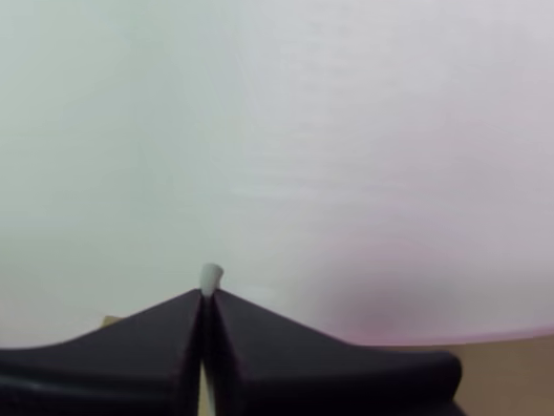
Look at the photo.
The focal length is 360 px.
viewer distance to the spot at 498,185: 0.41 m.
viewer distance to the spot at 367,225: 0.44 m.
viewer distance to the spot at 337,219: 0.43 m.
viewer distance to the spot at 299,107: 0.35 m.
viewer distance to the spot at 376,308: 0.52 m.
